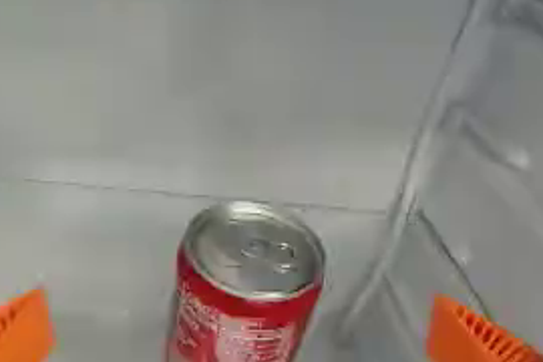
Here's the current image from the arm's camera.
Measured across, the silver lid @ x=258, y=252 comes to 0.05 m.
